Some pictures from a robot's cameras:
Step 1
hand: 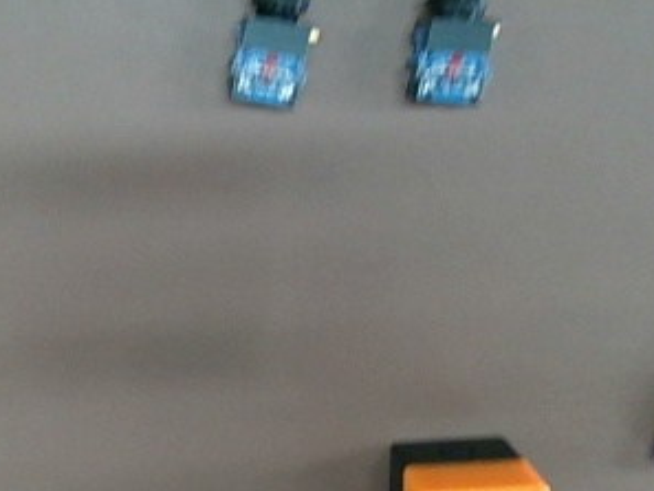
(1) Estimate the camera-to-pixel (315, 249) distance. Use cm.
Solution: 48.2 centimetres
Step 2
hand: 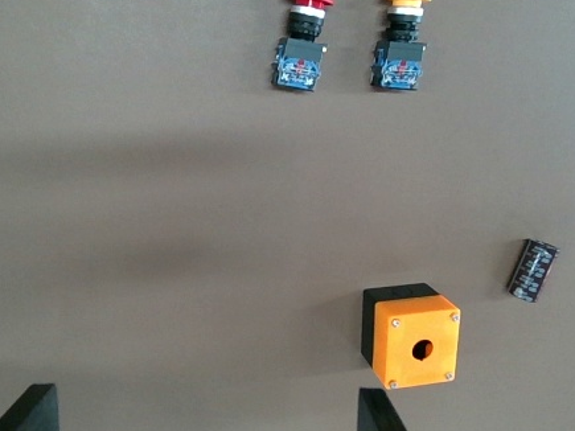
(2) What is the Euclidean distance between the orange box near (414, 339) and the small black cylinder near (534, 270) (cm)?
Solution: 16.1 centimetres
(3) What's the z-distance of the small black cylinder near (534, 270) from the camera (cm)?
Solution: 55.0 centimetres
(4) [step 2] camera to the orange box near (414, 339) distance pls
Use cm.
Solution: 49.0 centimetres
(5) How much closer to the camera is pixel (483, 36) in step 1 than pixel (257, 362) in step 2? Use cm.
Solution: 8.4 centimetres
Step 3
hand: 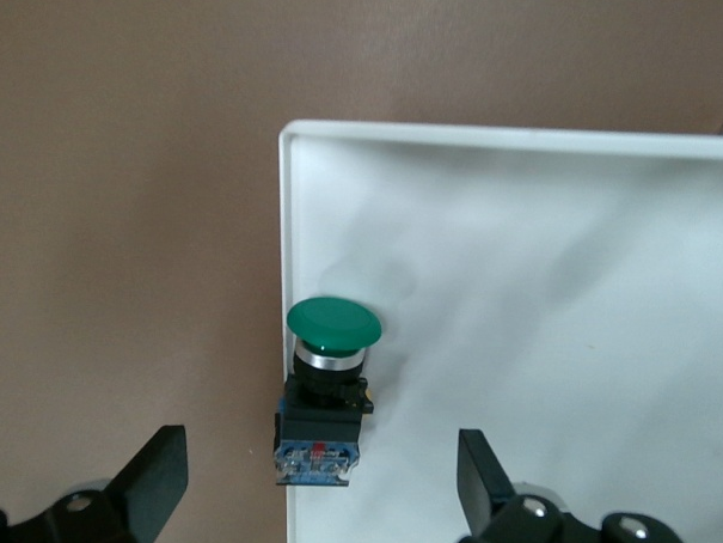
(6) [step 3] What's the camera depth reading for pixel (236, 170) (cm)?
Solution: 27.3 centimetres
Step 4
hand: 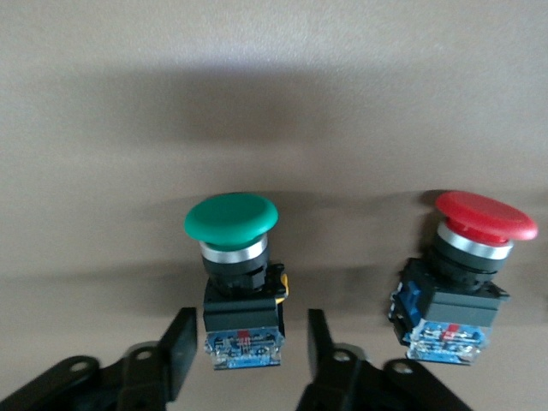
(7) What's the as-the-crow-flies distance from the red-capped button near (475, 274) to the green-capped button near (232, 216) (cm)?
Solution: 10.7 centimetres
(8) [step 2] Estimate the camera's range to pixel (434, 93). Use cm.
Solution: 49.2 centimetres
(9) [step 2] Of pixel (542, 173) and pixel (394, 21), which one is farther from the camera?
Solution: Pixel (542, 173)
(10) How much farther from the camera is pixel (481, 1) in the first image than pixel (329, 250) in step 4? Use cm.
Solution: 27.9 centimetres
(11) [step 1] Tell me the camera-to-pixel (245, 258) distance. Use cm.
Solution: 47.5 centimetres
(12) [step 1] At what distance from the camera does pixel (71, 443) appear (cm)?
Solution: 48.2 centimetres
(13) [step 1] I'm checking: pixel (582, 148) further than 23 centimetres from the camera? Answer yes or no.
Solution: Yes
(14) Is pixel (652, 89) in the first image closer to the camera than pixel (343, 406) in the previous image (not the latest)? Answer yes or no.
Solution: No
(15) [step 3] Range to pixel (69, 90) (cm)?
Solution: 27.1 centimetres
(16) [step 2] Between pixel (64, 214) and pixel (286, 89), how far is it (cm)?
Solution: 22.7 centimetres
